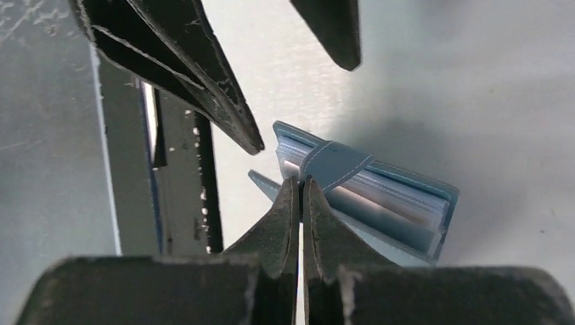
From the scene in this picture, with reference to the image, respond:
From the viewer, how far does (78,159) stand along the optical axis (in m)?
0.39

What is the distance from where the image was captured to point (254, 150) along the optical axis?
15.9 centimetres

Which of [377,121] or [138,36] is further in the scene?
[377,121]

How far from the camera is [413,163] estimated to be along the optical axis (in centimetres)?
21.6

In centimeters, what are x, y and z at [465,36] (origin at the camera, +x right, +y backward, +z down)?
(9.7, -19.0, -6.9)

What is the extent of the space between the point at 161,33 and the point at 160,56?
1.27 inches

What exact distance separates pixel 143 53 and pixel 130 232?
26.7cm

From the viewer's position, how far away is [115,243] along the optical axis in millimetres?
380

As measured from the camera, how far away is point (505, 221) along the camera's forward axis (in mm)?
194

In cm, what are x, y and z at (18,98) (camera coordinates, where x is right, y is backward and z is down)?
(-31.9, -44.4, -7.6)

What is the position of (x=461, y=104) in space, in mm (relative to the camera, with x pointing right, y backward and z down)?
(97, -197, -32)

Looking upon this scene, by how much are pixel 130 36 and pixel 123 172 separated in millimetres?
246

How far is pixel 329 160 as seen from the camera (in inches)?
6.37

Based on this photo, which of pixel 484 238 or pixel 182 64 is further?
pixel 484 238

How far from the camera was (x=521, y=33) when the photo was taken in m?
0.18

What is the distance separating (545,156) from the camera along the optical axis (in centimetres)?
18.0

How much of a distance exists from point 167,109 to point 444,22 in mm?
227

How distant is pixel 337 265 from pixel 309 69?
19.0 centimetres

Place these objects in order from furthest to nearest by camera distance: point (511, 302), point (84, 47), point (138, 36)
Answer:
point (84, 47) → point (138, 36) → point (511, 302)

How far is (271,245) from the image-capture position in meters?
0.08

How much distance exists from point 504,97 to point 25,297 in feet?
1.97

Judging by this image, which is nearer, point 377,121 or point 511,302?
point 511,302

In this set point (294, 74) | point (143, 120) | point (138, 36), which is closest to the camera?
point (138, 36)
